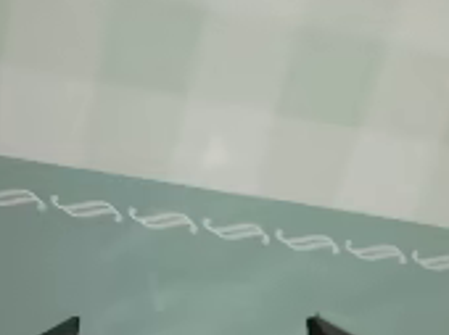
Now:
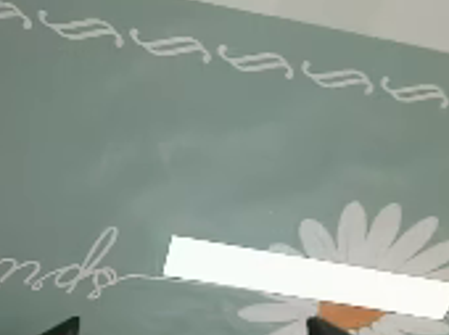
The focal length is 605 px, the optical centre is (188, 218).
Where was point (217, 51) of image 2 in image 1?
[203, 223]
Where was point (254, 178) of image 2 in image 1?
[240, 330]
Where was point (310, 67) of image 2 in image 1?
[283, 234]
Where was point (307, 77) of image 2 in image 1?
[281, 242]
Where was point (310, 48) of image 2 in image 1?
[282, 219]
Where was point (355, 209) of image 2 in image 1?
out of view
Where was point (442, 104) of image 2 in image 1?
[400, 262]
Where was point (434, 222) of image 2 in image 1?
out of view
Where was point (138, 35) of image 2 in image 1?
[135, 213]
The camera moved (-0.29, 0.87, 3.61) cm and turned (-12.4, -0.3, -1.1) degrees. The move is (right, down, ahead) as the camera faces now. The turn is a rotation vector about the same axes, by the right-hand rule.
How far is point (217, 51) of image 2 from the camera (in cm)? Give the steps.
Match in image 1: (203, 223)
Lens distortion: small
Corrected for the turn = (203, 223) rotated by (12.4, 0.3, 1.1) degrees = (208, 91)
Parallax in y = 91 - 51 = 40 px
Pixels from centre = 91 - 218 = -127 px
Depth = (focal length · move down - pixels from centre · move ahead) / parallax = (605 · 0.87 - (-127) · 3.61) / 40 = (526.35 - (-458.47)) / 40 = 984.82 / 40 = 24.6 cm
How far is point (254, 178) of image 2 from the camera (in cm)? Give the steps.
Match in image 1: (240, 330)
Lens distortion: small
Corrected for the turn = (240, 330) rotated by (12.4, 0.3, 1.1) degrees = (241, 199)
Parallax in y = 199 - 178 = 21 px
Pixels from centre = 199 - 218 = -19 px
Depth = (focal length · move down - pixels from centre · move ahead) / parallax = (605 · 0.87 - (-19) · 3.61) / 21 = (526.35 - (-68.59)) / 21 = 594.94 / 21 = 28.3 cm
